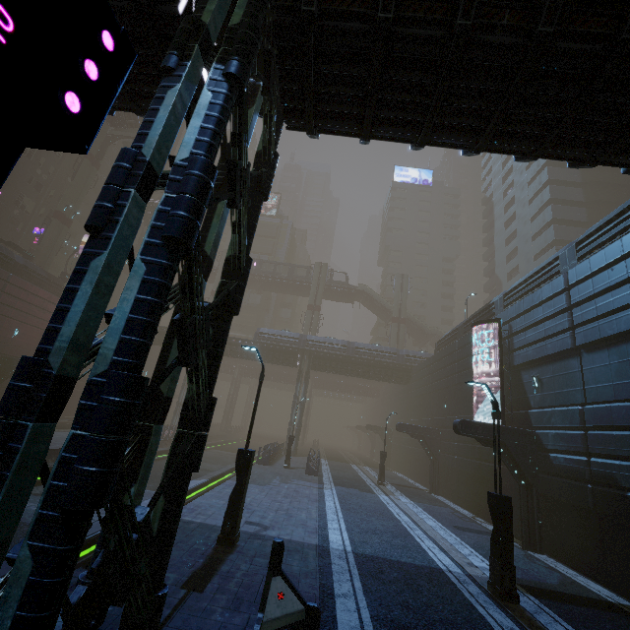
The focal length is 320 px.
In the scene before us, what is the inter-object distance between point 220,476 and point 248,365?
37955mm

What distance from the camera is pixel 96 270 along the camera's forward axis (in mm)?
3811

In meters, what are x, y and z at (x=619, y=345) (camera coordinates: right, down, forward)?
(11.05, 1.09, 11.42)

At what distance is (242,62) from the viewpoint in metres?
5.04

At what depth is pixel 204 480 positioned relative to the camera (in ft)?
58.4

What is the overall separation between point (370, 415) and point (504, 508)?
58221mm

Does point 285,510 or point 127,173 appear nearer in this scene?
point 127,173

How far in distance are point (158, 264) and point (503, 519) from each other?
10.8 meters

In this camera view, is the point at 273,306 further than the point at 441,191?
No

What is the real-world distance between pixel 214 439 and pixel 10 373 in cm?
2428

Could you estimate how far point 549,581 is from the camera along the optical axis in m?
10.3

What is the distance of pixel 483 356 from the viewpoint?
68.3ft

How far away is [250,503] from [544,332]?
15720mm

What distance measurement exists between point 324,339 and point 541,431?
26430mm

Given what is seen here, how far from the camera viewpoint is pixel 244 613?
5.92 meters

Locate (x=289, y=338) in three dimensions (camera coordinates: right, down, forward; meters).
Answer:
(-3.10, 2.86, 38.94)

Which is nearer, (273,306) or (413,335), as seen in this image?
(413,335)

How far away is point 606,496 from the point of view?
10820mm

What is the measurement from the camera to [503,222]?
50031mm

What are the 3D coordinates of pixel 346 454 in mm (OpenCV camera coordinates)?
(5405, 23533, 53219)

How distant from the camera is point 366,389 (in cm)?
5697

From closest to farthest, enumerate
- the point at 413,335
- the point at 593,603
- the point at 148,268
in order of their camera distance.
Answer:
the point at 148,268 < the point at 593,603 < the point at 413,335

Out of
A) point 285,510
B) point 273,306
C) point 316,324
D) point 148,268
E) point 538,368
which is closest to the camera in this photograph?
point 148,268
